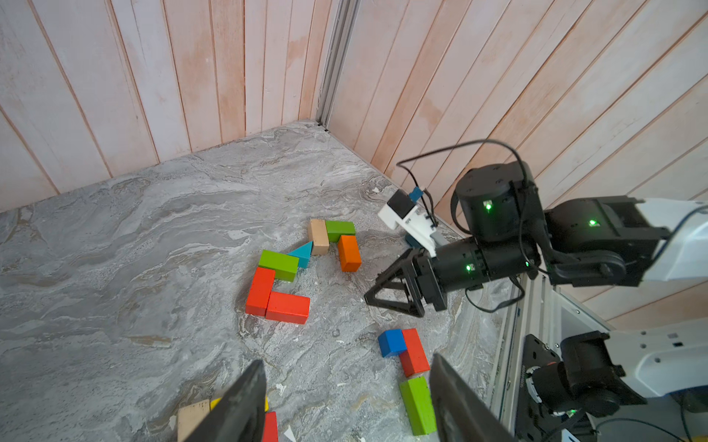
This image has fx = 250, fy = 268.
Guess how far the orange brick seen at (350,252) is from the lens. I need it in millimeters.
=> Estimated at 462mm.
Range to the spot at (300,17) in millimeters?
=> Somewhere near 546mm.
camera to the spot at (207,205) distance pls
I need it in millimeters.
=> That's 454mm.
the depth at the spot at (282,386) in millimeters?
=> The spot at (282,386) sits about 327mm away.
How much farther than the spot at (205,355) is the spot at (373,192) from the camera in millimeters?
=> Roughly 320mm farther from the camera.
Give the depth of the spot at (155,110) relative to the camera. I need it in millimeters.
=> The camera is 425mm from the spot at (155,110).
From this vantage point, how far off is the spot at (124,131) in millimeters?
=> 404mm from the camera.
